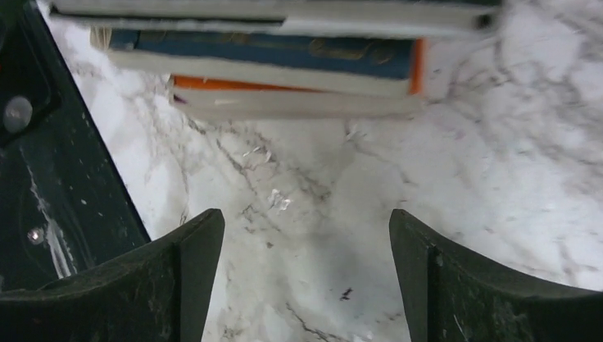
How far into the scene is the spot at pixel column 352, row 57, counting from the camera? 132 mm.
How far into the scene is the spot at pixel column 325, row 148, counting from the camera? 212 mm.
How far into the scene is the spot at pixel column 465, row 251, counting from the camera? 95 mm.
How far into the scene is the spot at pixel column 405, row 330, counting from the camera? 181 mm.
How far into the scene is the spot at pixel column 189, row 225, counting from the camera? 121 mm.
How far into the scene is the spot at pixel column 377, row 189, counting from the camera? 198 mm.
